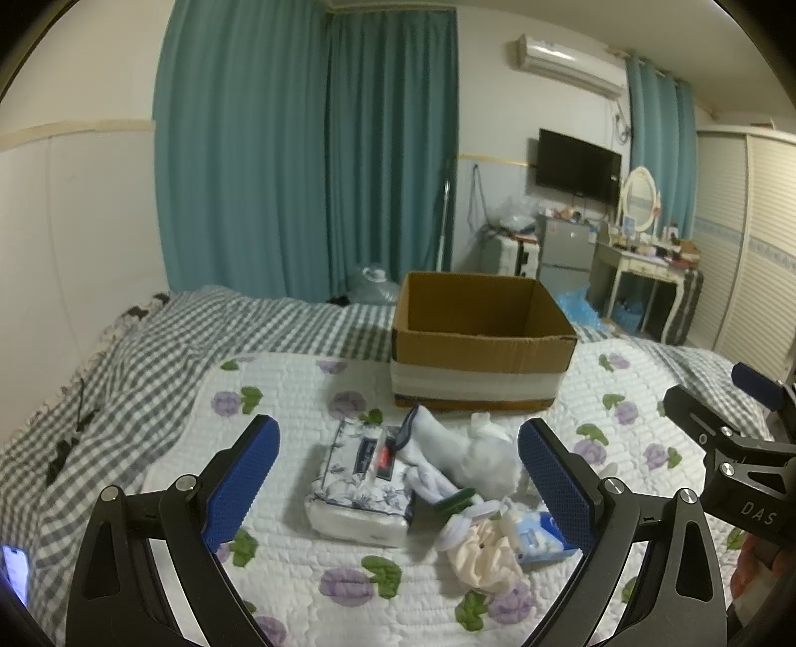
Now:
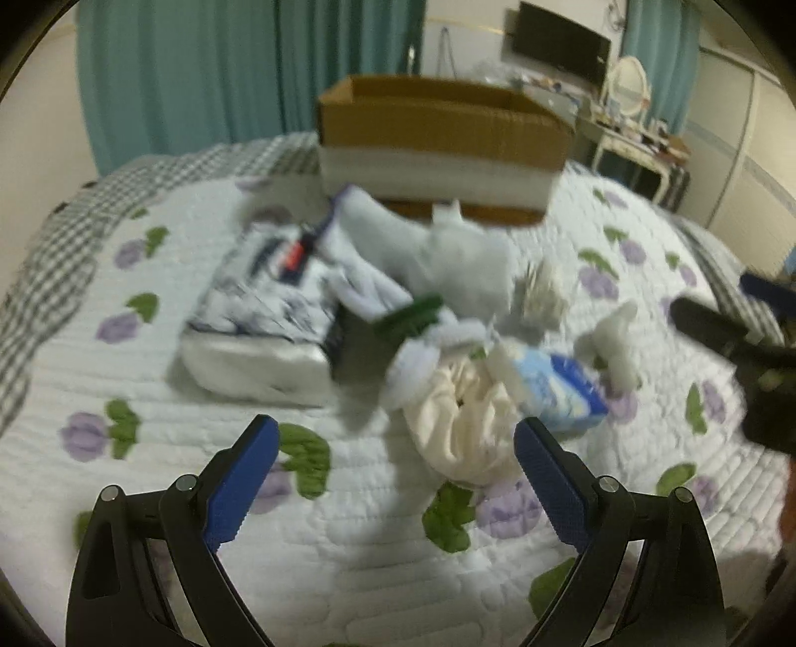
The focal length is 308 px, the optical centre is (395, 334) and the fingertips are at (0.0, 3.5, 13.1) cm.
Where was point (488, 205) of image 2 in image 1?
[511, 401]
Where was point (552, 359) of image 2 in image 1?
[542, 517]
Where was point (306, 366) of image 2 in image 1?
[395, 528]
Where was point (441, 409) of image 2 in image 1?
[470, 550]
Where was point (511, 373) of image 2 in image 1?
[512, 530]
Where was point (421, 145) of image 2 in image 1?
[465, 367]
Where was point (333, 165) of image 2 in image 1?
[400, 376]
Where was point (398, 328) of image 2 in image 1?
[448, 508]
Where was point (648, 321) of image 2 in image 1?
[631, 472]
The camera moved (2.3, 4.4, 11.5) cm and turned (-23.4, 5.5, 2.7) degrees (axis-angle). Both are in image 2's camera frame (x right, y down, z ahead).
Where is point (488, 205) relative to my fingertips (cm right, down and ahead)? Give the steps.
Same point in image 1: (511, 401)
Lens distortion: too large to triangulate
Depth ≈ 25.2 cm
Right of the camera ≈ 8.4 cm
Down from the camera ≈ -11.6 cm
Offset = (right, down, depth) − fingertips = (8.4, -11.6, 25.2) − (0.0, 3.5, 13.1) = (8.4, -15.1, 12.1) cm
Would closing now pinch that exact spot? no
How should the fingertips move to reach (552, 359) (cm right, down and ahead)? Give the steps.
Same point in image 1: (542, 517)
Lens distortion: too large to triangulate
Depth ≈ 15.9 cm
Right of the camera ≈ 9.0 cm
Down from the camera ≈ 1.4 cm
Offset = (right, down, depth) − fingertips = (9.0, 1.4, 15.9) − (0.0, 3.5, 13.1) = (9.0, -2.1, 2.8) cm
Would closing now pinch that exact spot? no
